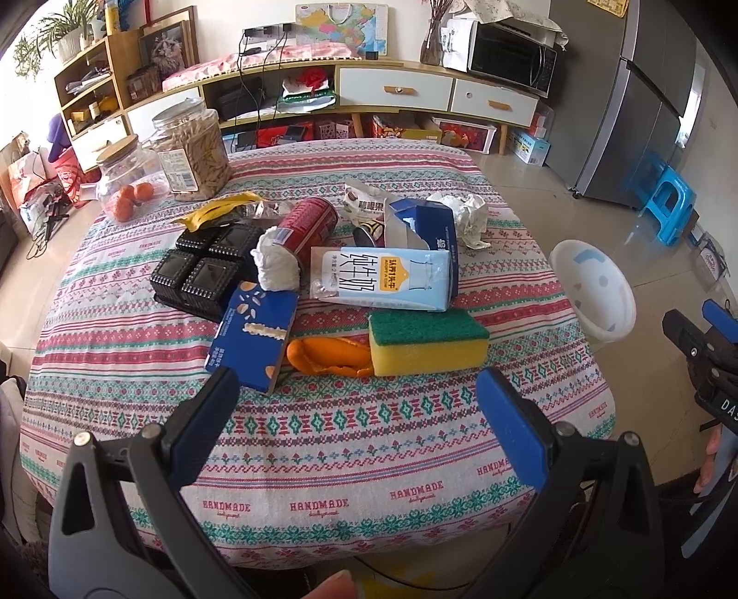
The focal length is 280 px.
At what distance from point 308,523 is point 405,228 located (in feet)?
0.84

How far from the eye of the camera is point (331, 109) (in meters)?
0.96

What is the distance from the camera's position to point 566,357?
0.778 feet

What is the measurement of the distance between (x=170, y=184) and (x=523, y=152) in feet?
5.20

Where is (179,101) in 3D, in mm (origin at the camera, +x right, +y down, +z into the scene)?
(-696, -744, 763)

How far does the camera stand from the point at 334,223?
11.96 inches

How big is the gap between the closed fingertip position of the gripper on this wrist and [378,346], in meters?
0.06

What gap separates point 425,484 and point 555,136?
5.419 ft

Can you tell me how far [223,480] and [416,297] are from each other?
0.21 meters

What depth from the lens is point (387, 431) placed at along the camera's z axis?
19.7 centimetres

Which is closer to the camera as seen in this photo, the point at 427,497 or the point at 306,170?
the point at 427,497

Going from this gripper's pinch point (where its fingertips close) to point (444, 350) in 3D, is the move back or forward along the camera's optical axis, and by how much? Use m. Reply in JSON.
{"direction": "forward", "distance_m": 0.059}

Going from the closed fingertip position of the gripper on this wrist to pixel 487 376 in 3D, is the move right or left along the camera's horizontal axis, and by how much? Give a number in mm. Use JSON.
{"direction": "right", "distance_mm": 54}

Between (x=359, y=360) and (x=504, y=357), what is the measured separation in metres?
0.14

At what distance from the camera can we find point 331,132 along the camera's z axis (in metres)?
1.12

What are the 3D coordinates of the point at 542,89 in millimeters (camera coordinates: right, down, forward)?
(862, -935, 853)

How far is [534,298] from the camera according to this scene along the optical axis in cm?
28.1

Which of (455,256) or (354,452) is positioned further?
(455,256)

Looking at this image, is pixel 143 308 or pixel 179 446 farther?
pixel 143 308

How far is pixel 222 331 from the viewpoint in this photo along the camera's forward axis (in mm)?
214

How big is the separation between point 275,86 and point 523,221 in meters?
1.15

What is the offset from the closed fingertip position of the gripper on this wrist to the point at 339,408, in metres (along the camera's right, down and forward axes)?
(-0.014, 0.058, 0.078)

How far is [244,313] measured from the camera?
0.743 feet

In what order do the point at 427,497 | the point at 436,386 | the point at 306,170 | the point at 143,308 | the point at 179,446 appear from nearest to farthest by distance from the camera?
the point at 179,446, the point at 427,497, the point at 436,386, the point at 143,308, the point at 306,170

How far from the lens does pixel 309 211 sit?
0.919ft

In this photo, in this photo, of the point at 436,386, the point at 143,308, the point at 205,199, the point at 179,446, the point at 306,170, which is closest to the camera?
the point at 179,446

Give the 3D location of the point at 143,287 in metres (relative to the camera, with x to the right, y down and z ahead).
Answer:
(-0.256, -0.003, 0.270)
